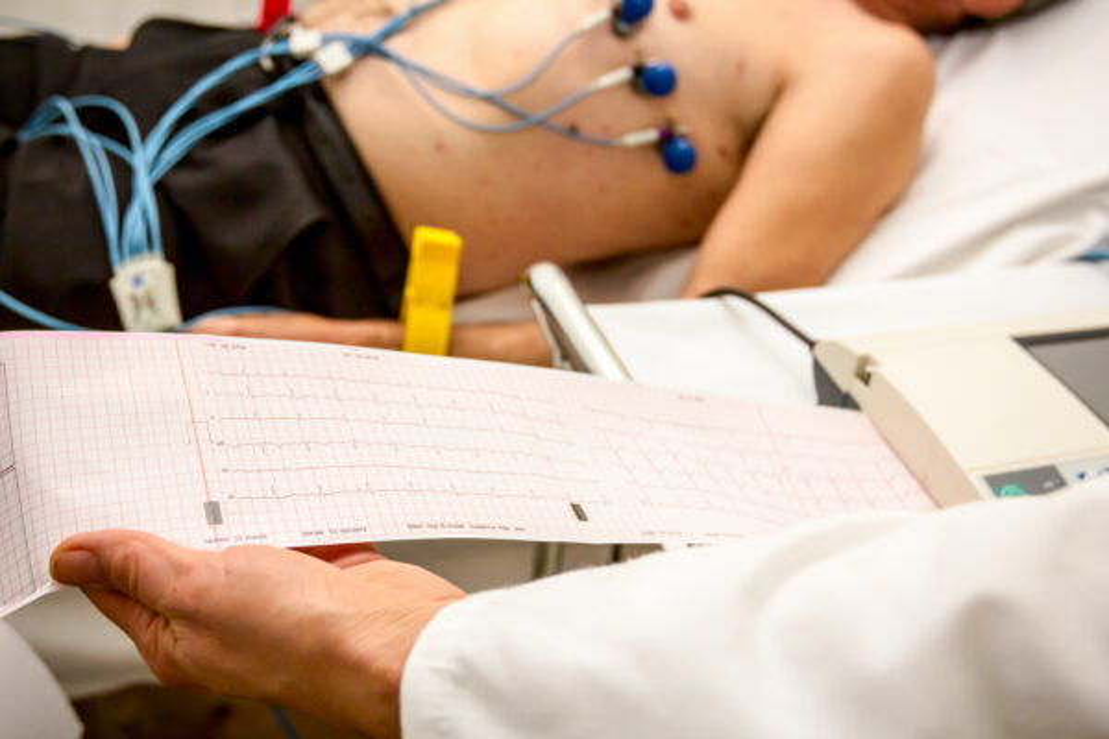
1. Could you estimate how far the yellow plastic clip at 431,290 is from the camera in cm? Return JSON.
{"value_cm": 117.6}
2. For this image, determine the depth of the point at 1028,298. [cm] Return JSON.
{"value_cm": 116.7}
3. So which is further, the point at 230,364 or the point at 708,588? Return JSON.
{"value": "point at 230,364"}
